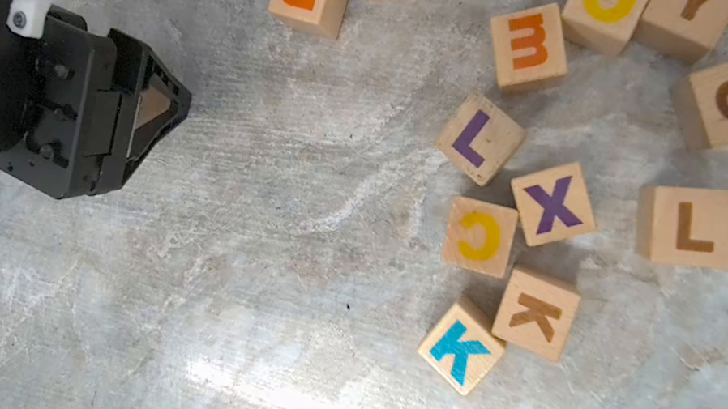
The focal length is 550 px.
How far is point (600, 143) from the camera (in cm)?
25.9
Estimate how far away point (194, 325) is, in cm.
32.3
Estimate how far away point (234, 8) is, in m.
0.32
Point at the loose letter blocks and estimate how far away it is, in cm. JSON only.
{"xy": [529, 46], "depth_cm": 24.0}
